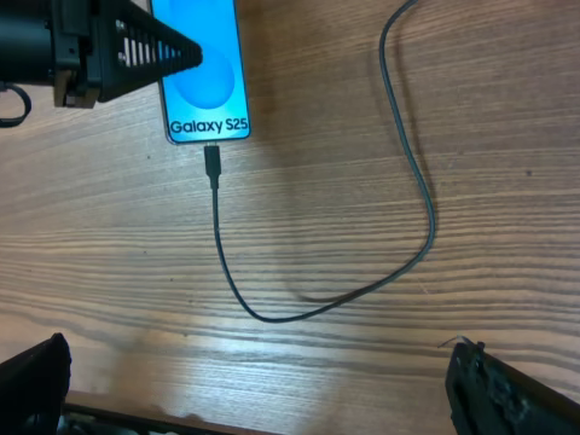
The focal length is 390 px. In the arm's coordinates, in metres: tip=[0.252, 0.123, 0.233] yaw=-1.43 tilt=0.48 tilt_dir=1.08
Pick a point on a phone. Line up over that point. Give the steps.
Phone: at (203, 92)
Going straight down, the gripper lands at: (379, 218)
Error right in the picture ~ -0.127 m
Error up in the picture ~ 0.098 m
Picture right, in the arm's axes = (cos(yaw), sin(yaw)) = (cos(-1.43), sin(-1.43)) = (0.140, -0.990)
Picture up, in the arm's axes = (-sin(yaw), cos(yaw)) = (0.990, 0.140)
Move = error right * picture right + error up * picture up = -0.127 * (0.140, -0.990) + 0.098 * (0.990, 0.140) = (0.079, 0.139) m
Target = tip + move = (0.252, 0.123) + (0.079, 0.139) = (0.331, 0.262) m
Length of the move = sqrt(0.079**2 + 0.139**2) = 0.160 m
Lined up before the move (within 0.02 m)? 0.160 >= 0.02, so no
